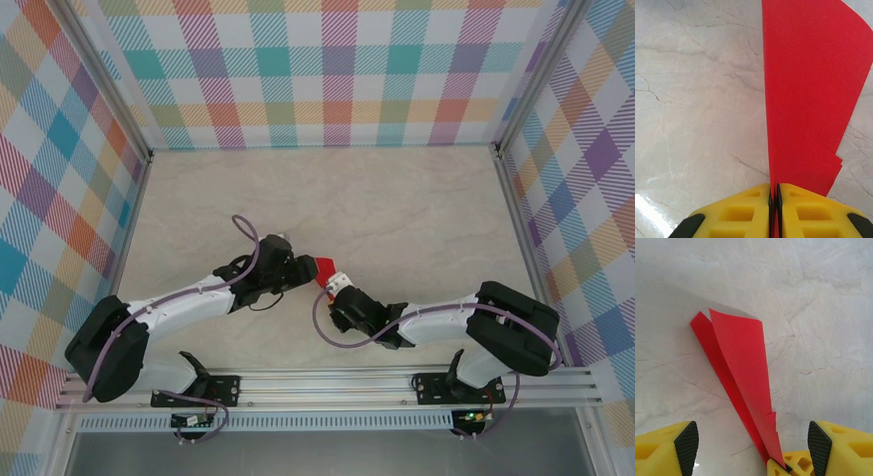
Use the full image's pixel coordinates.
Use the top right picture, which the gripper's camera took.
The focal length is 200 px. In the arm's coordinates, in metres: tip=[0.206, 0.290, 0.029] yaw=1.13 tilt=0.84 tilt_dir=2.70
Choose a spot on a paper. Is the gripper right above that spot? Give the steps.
Paper: pixel (814, 89)
Going straight down, the gripper lands at: (775, 194)
Gap right in the image ≈ 0.027 m
Gap up in the image ≈ 0.067 m
Image right, in the arm's axes = (cos(yaw), sin(yaw)) = (cos(1.13), sin(1.13)) = (0.427, 0.904)
Image up, in the arm's axes = (-sin(yaw), cos(yaw)) = (-0.904, 0.427)
Move = gap right × image right + gap up × image up = 0.027 × (0.427, 0.904) + 0.067 × (-0.904, 0.427) = (-0.049, 0.053) m
Goal = tip + move = (0.206, 0.290) + (-0.049, 0.053) = (0.157, 0.343) m
Distance to move = √((-0.049)² + 0.053²) = 0.072 m
Lined up (within 0.02 m)? 0.072 ≥ 0.02, so no
